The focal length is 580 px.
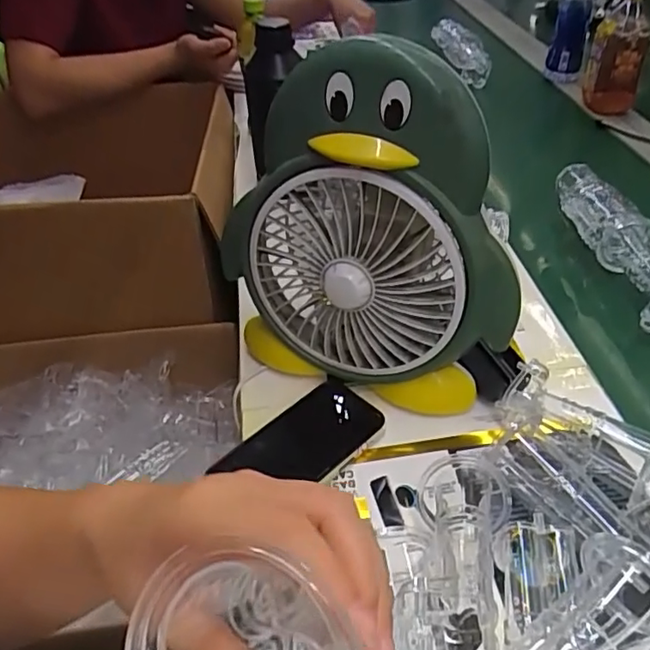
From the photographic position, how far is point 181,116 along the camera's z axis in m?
1.04

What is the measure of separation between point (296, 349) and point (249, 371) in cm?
6.7

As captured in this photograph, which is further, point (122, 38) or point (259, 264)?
point (122, 38)

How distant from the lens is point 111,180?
1.08m

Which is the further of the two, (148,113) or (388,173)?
(148,113)

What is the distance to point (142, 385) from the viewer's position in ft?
2.59

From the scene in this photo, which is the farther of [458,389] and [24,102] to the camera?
[24,102]

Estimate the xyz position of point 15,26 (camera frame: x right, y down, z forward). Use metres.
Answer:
(-0.515, -0.498, 0.989)

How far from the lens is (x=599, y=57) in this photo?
0.93 metres

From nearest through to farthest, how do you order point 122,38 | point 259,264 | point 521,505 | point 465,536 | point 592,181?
point 465,536 → point 521,505 → point 259,264 → point 592,181 → point 122,38

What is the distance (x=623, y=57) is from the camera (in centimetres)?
90.6

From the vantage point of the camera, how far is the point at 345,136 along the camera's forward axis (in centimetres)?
41.0

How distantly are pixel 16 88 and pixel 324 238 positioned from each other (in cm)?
80.5

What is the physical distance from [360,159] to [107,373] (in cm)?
57.5

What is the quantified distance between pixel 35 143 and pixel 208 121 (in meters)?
0.31

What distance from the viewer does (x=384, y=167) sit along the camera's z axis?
16.16 inches

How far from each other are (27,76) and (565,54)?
0.96 meters

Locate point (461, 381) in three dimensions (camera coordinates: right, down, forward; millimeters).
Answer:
(123, 51, 518)

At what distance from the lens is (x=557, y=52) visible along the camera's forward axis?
1.09 m

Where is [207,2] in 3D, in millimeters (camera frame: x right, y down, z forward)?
(-261, -720, 1300)

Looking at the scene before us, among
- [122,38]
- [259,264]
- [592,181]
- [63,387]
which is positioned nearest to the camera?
[259,264]

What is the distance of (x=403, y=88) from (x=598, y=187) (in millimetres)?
451

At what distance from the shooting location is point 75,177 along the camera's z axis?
3.515 ft
